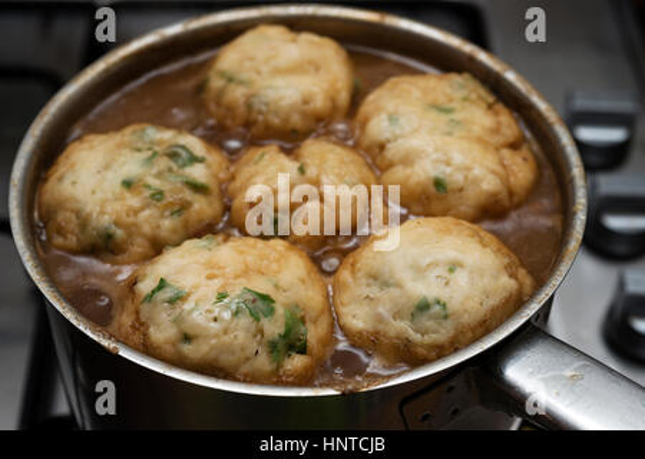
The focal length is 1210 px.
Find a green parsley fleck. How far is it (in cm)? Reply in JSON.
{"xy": [189, 182], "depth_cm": 44.8}
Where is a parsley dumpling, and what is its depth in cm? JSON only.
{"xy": [232, 310], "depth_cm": 40.5}
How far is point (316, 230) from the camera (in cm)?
44.3
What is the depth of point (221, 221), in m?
0.455
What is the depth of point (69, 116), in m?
0.484
